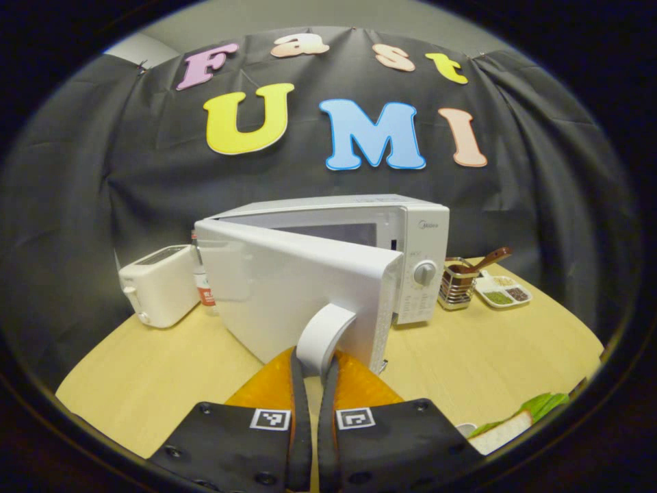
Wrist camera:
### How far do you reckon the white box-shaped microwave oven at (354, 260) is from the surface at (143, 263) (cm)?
55 centimeters.

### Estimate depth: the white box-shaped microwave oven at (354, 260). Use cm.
13 centimeters.

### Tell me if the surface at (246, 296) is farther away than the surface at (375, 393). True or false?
True.

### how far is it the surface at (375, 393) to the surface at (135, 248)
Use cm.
103 centimeters.

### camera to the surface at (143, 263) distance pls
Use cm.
40 centimeters.

